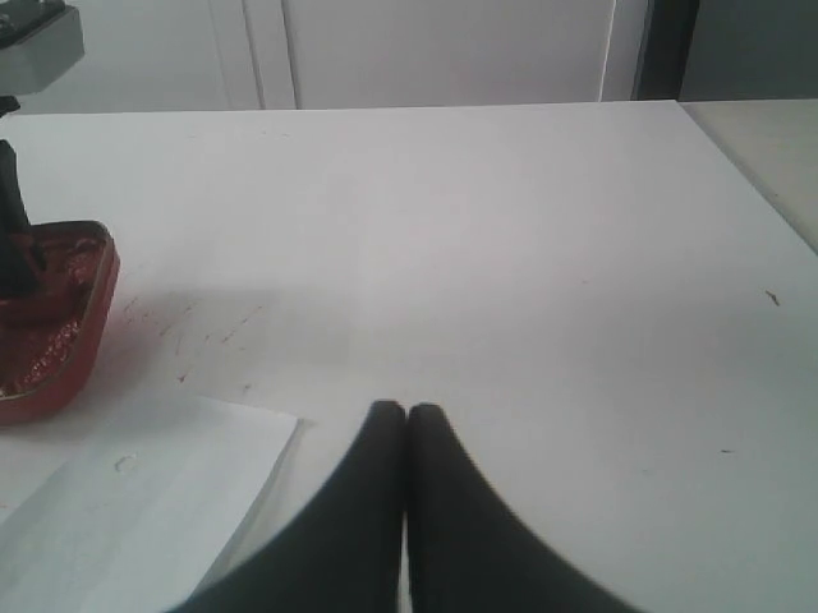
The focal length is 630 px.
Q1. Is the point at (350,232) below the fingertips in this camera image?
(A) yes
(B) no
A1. B

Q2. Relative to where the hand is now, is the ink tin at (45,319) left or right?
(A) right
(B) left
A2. B

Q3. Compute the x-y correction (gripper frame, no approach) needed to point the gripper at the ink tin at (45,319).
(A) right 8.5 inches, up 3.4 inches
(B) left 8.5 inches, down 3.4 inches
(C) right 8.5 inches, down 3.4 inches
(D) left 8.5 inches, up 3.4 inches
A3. B

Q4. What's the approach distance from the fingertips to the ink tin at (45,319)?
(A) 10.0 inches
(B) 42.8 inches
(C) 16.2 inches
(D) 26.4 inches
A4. A

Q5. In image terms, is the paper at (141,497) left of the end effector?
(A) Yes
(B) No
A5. A

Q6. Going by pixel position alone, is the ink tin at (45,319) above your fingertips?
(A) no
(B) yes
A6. B

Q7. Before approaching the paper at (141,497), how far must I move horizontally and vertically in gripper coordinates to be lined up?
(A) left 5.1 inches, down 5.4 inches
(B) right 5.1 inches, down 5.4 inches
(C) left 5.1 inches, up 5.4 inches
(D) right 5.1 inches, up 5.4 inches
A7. A

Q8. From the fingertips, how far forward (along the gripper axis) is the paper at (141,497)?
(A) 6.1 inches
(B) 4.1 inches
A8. A

